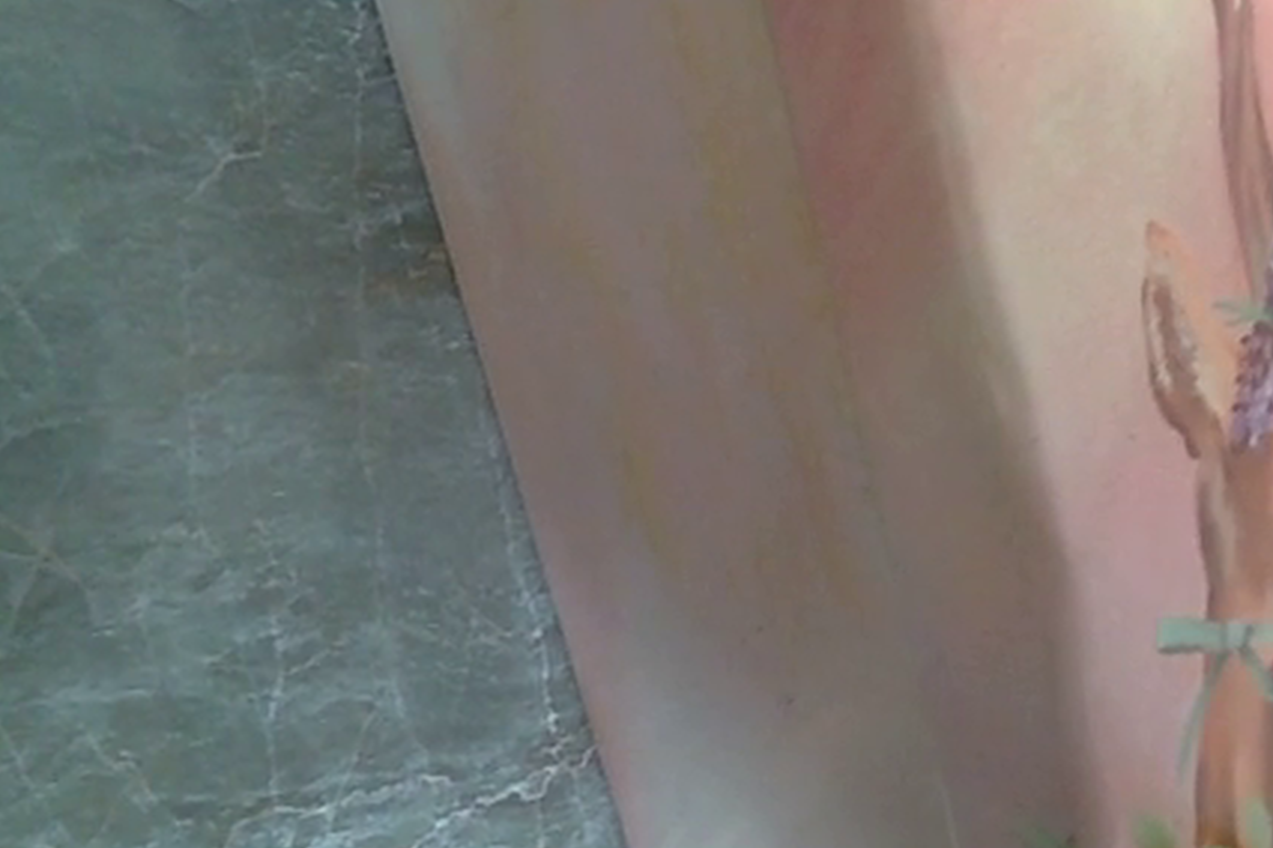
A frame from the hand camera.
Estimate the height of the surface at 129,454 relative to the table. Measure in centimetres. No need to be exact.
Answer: It's 0cm up.
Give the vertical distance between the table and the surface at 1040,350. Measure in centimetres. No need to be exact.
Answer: Its height is 9cm.
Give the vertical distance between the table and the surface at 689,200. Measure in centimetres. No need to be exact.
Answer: It's 6cm up.
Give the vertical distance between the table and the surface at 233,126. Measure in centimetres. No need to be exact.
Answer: It's 0cm up.
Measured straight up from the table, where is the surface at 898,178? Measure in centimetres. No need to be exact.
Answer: Its height is 8cm.
